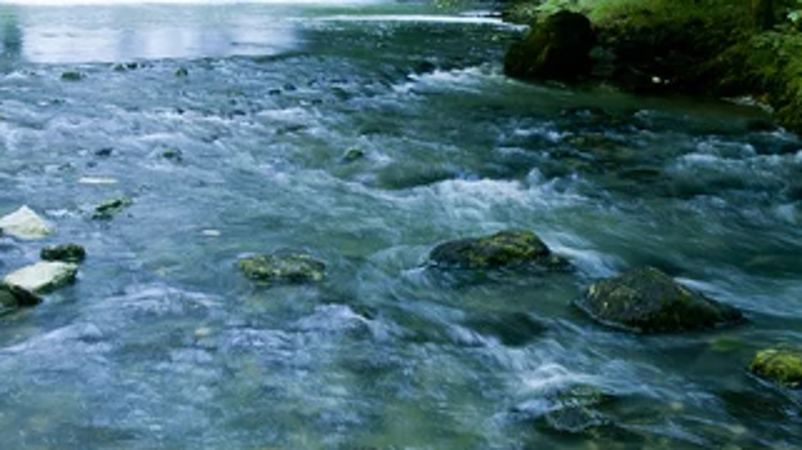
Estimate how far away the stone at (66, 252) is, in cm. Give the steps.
Edges: (41, 250), (86, 256)
Actual span ≈ 30.8 cm
Span in pixels = sqrt((86 - 41)^2 + (256 - 250)^2) = 45 px
Focal length ≈ 1000 px
Distance from the camera = focal length * actual span / span in pixels = 1000 * 30.8 / 45 = 684.4 cm
